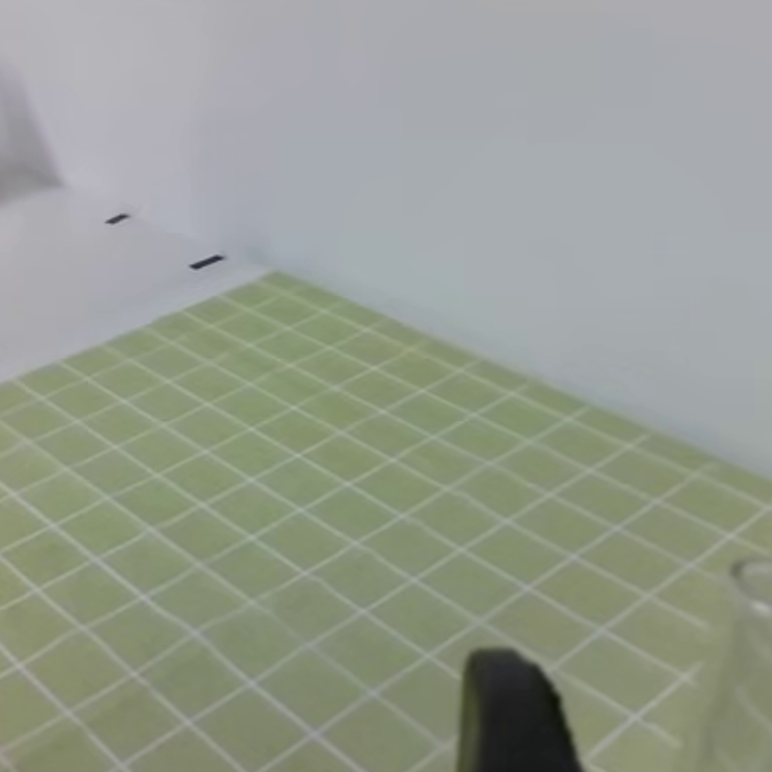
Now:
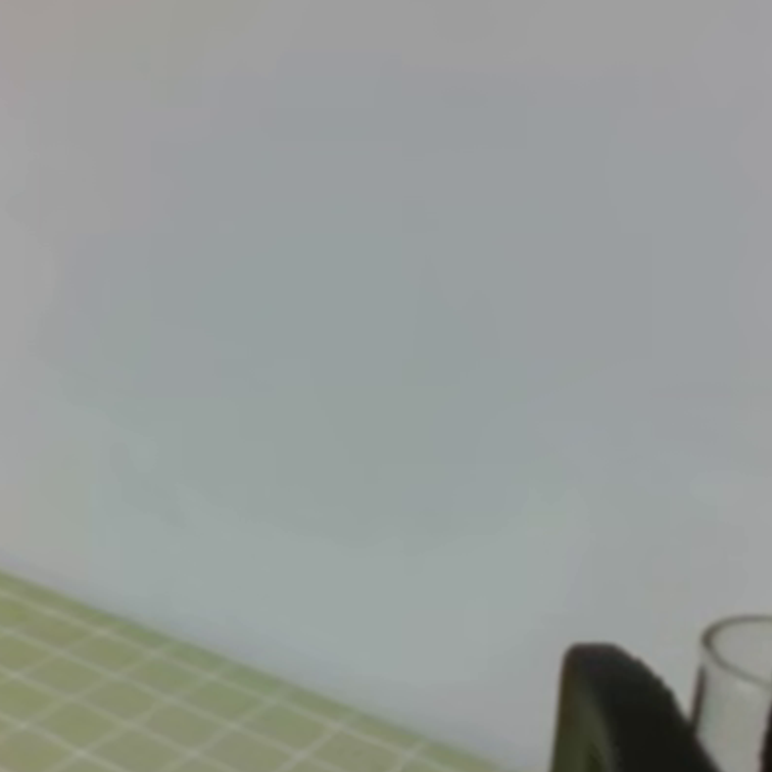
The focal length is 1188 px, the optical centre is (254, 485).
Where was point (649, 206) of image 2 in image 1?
out of view
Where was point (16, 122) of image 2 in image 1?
out of view
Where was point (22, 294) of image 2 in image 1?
[441, 42]
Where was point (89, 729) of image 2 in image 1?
[510, 496]
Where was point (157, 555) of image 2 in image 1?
[572, 318]
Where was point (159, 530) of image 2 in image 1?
[576, 293]
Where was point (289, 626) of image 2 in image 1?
[715, 398]
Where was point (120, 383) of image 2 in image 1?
[545, 139]
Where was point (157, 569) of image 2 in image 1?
[571, 332]
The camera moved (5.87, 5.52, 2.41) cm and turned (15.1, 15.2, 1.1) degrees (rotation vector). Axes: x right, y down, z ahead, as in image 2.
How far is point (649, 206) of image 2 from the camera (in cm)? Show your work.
Same point in image 1: out of view, so can't triangulate
Depth ≈ 55.4 cm
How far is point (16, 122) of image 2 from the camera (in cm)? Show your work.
Same point in image 1: out of view, so can't triangulate
Depth ≈ 76.7 cm
